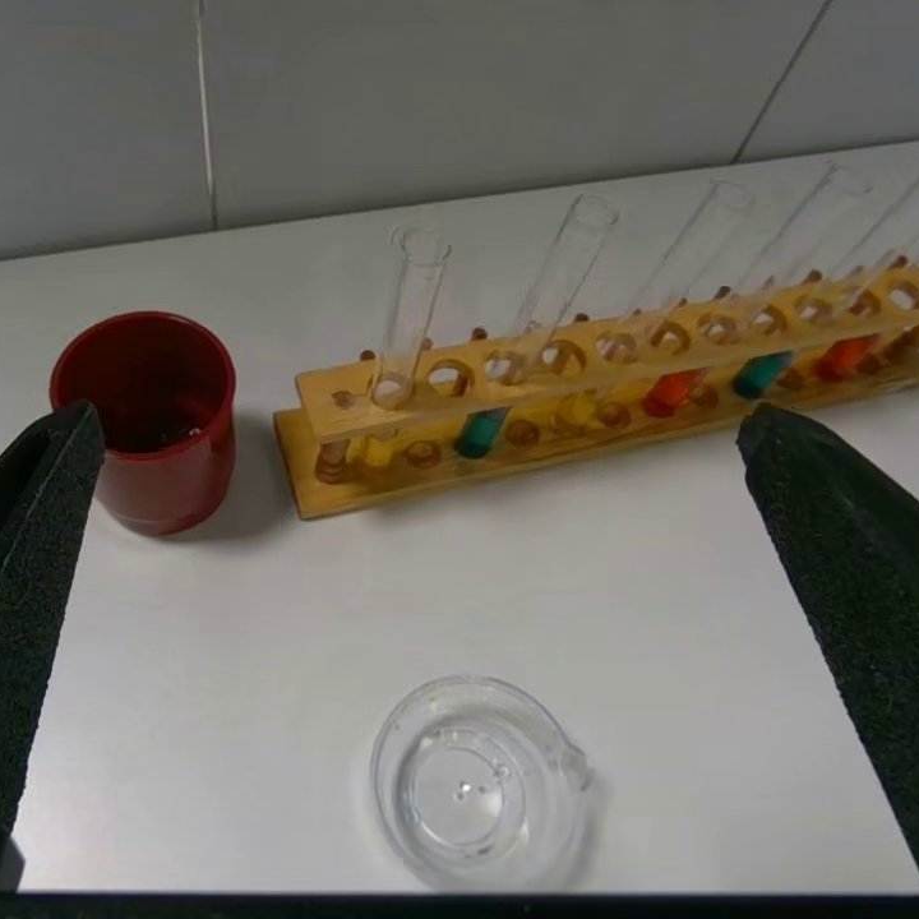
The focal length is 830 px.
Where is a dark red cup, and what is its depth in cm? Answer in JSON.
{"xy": [147, 415], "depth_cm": 44.4}
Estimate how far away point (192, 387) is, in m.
0.426
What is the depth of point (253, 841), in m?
0.361
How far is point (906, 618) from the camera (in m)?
0.086
